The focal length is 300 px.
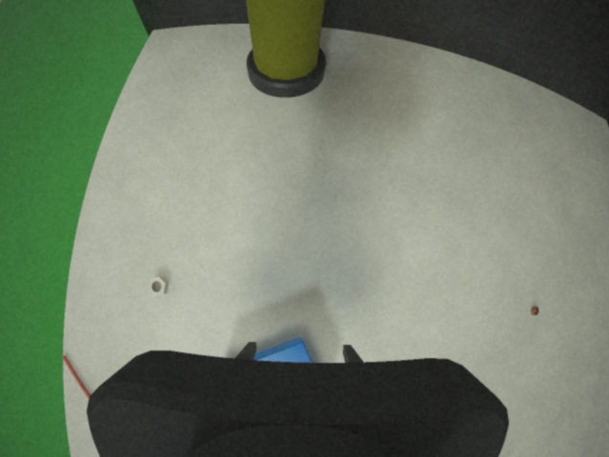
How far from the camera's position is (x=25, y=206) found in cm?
99.7

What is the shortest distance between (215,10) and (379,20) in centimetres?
21.5

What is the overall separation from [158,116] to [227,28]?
0.530 ft

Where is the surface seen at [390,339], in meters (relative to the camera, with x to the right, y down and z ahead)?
(0.077, 0.099, 0.247)

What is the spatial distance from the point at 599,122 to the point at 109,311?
2.684 feet

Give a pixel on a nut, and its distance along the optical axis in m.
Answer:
(153, 287), 0.244 m

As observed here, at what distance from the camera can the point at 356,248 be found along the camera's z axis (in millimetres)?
266

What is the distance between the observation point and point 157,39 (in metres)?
0.32

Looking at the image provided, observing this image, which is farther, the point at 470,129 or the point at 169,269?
the point at 470,129

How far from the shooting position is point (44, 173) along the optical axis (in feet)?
3.41

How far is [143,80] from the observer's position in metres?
0.30

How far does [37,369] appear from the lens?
0.82 metres

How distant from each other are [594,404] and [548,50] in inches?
20.28

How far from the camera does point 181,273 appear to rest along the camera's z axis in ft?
0.83

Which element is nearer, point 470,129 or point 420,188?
point 420,188

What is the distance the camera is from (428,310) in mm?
254

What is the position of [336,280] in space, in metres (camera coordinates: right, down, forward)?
(0.028, 0.046, 0.258)

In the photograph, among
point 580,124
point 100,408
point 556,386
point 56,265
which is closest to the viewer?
point 100,408
